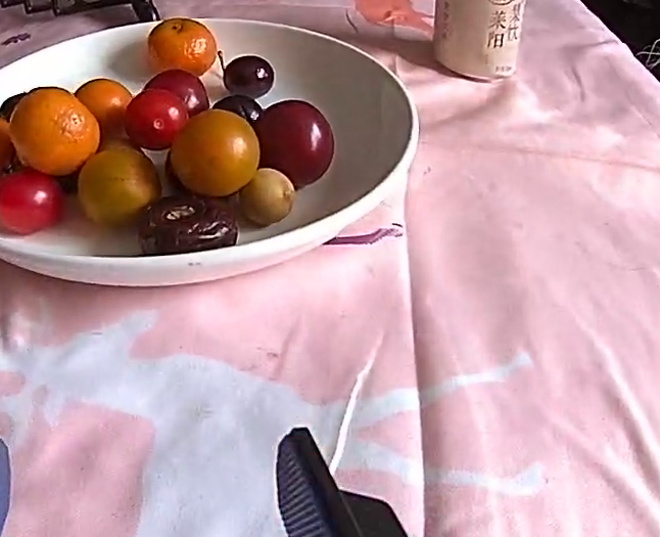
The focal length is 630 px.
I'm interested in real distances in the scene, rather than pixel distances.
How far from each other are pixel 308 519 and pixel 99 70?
0.364 meters

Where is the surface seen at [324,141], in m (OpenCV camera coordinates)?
(-0.001, -0.058, 0.289)

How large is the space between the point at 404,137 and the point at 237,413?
153 millimetres

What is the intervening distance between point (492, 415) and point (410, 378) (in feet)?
0.112

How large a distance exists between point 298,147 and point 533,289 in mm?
122

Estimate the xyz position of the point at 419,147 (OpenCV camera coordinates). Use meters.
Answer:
(0.051, -0.066, 0.344)

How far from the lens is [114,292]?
0.248m

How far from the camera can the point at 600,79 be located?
1.456ft

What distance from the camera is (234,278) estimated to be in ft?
0.853

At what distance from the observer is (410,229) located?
0.296 metres

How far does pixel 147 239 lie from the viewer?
0.789 ft

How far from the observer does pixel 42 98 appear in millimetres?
248

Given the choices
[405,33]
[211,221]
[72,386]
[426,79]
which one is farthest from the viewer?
[405,33]

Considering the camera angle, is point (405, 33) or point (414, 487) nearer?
point (414, 487)

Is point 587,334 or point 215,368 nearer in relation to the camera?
point 215,368

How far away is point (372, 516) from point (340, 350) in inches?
5.68

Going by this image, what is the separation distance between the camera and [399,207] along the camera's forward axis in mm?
308

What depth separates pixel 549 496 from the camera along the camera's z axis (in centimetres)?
19.4

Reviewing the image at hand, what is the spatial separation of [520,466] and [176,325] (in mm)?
140

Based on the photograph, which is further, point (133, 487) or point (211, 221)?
point (211, 221)

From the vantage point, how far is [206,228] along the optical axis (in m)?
0.242

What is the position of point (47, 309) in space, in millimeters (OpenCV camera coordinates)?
(-115, 17, 238)

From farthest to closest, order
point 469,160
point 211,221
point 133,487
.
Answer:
point 469,160
point 211,221
point 133,487
